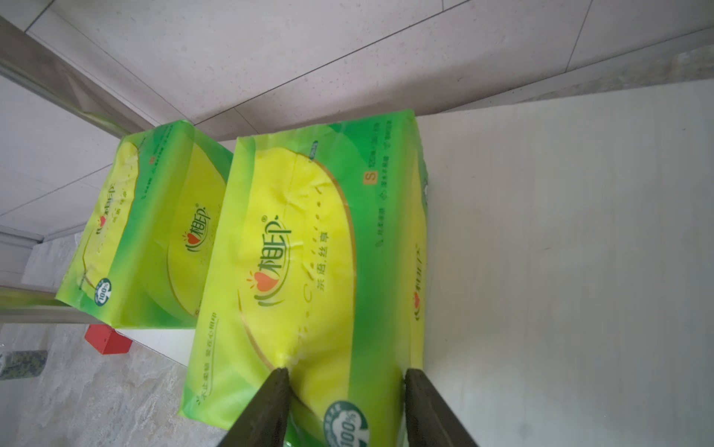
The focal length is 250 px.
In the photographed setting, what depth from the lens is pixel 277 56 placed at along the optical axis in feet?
0.723

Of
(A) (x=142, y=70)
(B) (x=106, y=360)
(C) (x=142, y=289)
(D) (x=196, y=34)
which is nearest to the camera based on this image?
(C) (x=142, y=289)

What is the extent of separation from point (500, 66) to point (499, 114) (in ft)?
0.328

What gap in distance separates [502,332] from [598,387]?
37 millimetres

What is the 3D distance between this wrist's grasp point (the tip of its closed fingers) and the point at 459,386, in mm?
65

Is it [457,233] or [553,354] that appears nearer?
[553,354]

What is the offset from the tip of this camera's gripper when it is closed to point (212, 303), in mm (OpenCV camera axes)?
(-61, -23, 18)

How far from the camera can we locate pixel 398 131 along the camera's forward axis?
0.102 metres

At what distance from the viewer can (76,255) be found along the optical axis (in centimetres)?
19.2

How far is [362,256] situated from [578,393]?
0.109 meters

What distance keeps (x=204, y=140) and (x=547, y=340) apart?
0.242 m

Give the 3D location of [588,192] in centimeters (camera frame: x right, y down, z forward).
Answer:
(12.1, -2.0, 12.5)

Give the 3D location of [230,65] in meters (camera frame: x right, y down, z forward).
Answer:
(-0.106, -0.146, 0.230)

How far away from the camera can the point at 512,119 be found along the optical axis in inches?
5.92

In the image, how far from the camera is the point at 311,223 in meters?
0.102

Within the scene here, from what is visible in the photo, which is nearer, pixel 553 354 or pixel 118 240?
pixel 553 354

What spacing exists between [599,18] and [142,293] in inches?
14.27

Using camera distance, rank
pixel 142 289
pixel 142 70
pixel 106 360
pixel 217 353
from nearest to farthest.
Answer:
pixel 217 353
pixel 142 289
pixel 142 70
pixel 106 360

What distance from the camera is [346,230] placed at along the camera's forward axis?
0.095 metres

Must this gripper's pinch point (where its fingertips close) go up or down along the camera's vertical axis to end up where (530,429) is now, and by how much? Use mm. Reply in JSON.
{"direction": "down", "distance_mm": 28}

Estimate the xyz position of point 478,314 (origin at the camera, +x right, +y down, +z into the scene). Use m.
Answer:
(0.069, 0.038, 0.129)

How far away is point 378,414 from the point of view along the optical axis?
0.248ft

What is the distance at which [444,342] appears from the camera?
0.132 m

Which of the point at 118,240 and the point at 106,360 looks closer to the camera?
the point at 118,240

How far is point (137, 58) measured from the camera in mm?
229

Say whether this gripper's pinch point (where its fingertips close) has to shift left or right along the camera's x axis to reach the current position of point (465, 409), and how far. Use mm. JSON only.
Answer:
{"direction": "right", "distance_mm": 57}

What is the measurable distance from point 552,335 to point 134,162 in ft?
0.919
